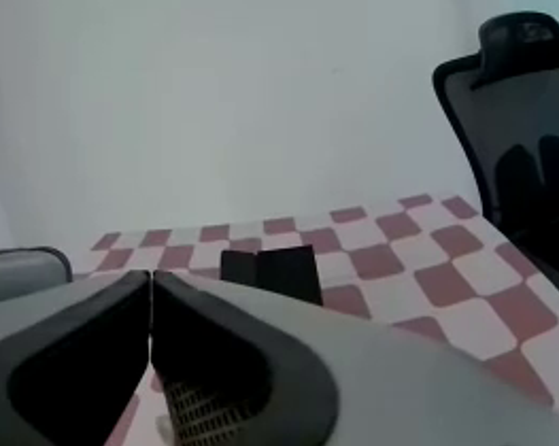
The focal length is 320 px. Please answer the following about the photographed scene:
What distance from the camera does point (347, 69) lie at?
1112mm

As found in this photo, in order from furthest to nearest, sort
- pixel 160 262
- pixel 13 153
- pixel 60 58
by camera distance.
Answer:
pixel 13 153 > pixel 60 58 > pixel 160 262

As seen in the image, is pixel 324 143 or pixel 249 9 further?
pixel 324 143

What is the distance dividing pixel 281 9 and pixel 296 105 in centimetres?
34.9

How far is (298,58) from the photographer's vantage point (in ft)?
3.523

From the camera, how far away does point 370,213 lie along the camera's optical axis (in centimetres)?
69.5

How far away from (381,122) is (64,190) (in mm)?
1353

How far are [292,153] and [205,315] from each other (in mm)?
1183

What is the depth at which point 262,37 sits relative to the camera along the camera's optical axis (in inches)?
40.29

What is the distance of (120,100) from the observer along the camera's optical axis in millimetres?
1066

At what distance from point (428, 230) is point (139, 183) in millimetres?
1047

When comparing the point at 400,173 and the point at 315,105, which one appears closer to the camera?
the point at 315,105

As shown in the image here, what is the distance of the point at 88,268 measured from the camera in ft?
2.013

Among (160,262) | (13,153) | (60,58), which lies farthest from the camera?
(13,153)

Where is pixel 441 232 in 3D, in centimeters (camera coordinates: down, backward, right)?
(2.7, -59.6, 28.0)

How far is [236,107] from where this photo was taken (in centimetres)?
112.9

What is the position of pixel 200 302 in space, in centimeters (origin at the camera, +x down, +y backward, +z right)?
(2.2, -9.0, -2.0)

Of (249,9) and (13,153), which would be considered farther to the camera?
(13,153)

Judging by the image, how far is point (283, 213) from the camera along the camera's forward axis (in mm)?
1337

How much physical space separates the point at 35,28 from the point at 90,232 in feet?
3.197

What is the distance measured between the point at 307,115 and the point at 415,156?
0.457 meters

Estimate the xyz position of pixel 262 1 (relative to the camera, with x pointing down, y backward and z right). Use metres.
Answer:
(-0.753, -0.962, -0.008)

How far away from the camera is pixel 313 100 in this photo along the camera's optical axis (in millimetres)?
1150
